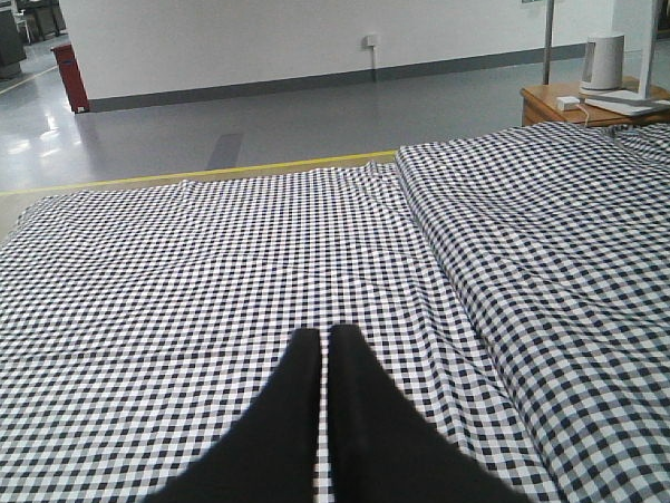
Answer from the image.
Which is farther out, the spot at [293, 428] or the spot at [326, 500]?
the spot at [326, 500]
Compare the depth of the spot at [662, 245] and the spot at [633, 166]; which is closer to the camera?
the spot at [662, 245]
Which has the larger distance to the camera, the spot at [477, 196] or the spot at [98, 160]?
the spot at [98, 160]
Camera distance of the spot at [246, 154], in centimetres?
~326.6 centimetres
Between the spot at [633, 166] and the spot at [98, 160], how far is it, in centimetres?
~321.4 centimetres
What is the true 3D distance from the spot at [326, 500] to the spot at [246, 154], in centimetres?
~283.3 centimetres
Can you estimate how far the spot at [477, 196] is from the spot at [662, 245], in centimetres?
~36.2 centimetres
